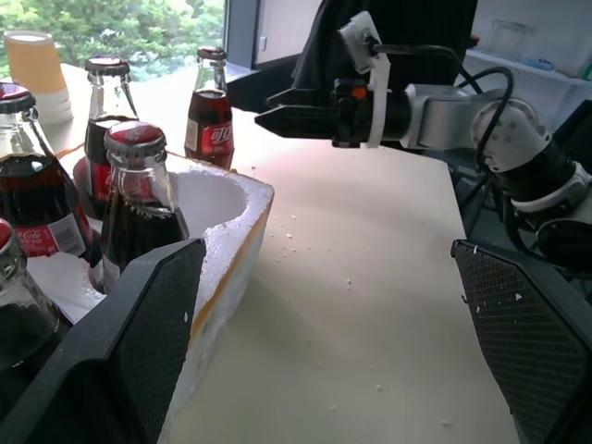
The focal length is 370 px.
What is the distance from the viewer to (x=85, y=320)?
0.06 metres

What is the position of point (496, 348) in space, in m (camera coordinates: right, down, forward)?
(0.045, 0.028, 0.081)

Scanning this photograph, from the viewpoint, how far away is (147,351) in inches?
2.61

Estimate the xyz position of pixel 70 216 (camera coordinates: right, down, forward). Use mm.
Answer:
(-142, -4, 229)

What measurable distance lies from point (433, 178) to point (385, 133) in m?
0.30

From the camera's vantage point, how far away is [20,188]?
0.20 meters

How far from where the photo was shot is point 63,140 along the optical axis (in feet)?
1.63

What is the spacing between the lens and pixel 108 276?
21.3 centimetres

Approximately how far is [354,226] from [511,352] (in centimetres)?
37.6

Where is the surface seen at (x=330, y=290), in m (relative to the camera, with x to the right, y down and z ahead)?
(0.034, 0.065, 0.357)

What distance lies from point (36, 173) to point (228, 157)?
8.40 inches

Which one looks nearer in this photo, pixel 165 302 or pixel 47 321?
pixel 165 302

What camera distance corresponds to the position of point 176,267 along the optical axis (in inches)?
3.20

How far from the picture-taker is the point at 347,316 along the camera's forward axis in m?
0.34

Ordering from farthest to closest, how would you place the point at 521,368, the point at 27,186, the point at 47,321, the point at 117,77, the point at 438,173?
1. the point at 438,173
2. the point at 117,77
3. the point at 27,186
4. the point at 47,321
5. the point at 521,368

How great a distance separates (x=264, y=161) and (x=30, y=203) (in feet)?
1.16

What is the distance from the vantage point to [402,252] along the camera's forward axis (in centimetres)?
42.2

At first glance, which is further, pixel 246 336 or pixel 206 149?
pixel 206 149

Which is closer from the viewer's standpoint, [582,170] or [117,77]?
[117,77]

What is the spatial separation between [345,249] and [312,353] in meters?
0.14

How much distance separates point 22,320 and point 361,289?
29.0 cm

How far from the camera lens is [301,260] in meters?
0.38

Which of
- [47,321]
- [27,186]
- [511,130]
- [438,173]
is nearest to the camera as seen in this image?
[47,321]
